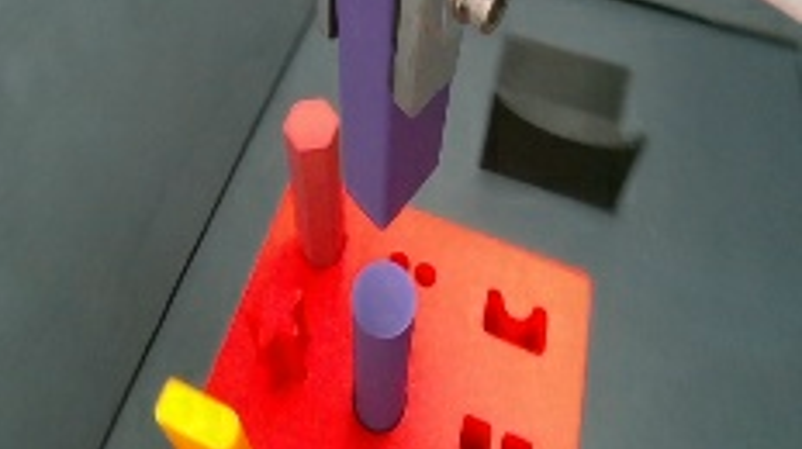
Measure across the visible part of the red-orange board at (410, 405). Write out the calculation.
True span: about 23.4 cm
Edges: (211, 390), (580, 419)
Span in the image = sqrt((580 - 211)^2 + (419 - 390)^2) = 370 px
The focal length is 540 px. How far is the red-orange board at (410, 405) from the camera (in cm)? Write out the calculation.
Depth = focal length * true span / span in the image = 540 * 23.4 / 370 = 34.2 cm
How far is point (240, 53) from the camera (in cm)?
51.7
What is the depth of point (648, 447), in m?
0.374
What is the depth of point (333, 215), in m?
0.361
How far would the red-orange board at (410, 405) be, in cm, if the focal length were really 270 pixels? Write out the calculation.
Depth = focal length * true span / span in the image = 270 * 23.4 / 370 = 17.1 cm
